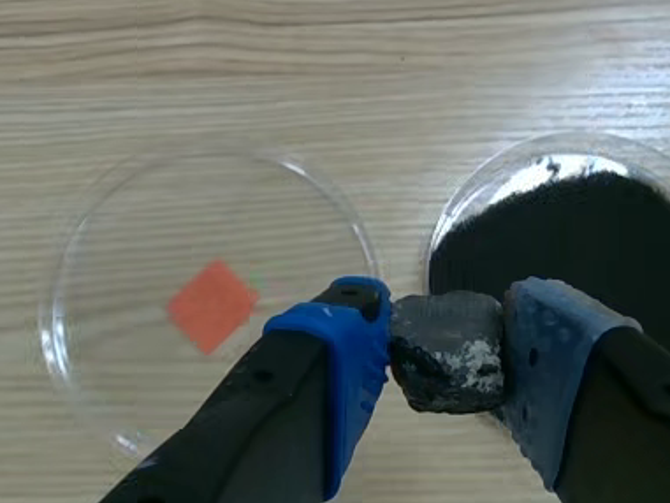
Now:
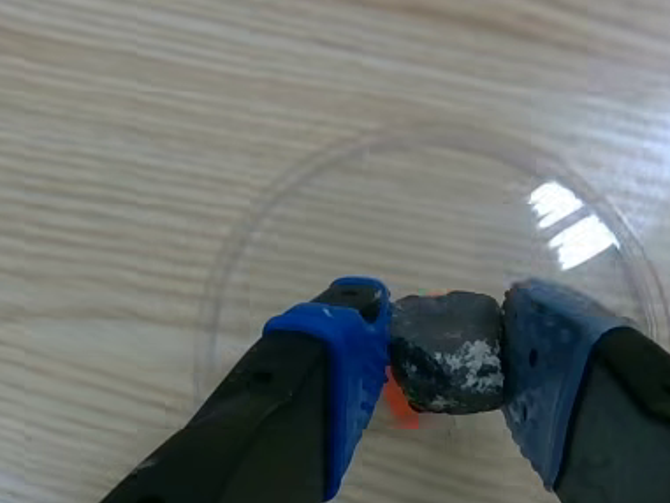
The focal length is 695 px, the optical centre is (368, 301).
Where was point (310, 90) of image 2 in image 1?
[90, 143]
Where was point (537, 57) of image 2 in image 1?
[242, 85]
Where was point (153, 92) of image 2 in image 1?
out of view
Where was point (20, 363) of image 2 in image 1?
out of view
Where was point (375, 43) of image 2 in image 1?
[129, 101]
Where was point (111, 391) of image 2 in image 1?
out of view
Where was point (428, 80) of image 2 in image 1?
[171, 116]
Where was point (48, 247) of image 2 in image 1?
out of view
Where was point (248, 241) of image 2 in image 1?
[68, 255]
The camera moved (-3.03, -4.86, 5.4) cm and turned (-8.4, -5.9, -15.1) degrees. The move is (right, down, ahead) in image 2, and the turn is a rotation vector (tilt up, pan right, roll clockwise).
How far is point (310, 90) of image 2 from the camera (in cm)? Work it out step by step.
In image 1: (90, 143)
Lens distortion: small
With the camera's turn undone = (90, 143) rotated by (8.4, 5.9, 15.1) degrees = (222, -21)
Parallax in y = -21 - 90 = -111 px
Pixels from centre = -21 - 301 = -322 px
Depth = (focal length * move down - pixels from centre * move ahead) / parallax = (695 * (-4.86) - (-322) * 5.4) / (-111) = (-3377.7 - (-1738.8)) / (-111) = -1638.9 / (-111) = 14.8 cm
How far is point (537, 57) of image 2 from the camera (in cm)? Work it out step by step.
In image 1: (242, 85)
Lens distortion: small
With the camera's turn undone = (242, 85) rotated by (8.4, 5.9, 15.1) degrees = (386, -47)
Parallax in x = 386 - 537 = -151 px
Pixels from centre = 386 - 368 = 18 px
Depth = (focal length * move right - pixels from centre * move ahead) / parallax = (695 * (-3.03) - 18 * 5.4) / (-151) = (-2105.85 - 97.2) / (-151) = -2203.05 / (-151) = 14.6 cm
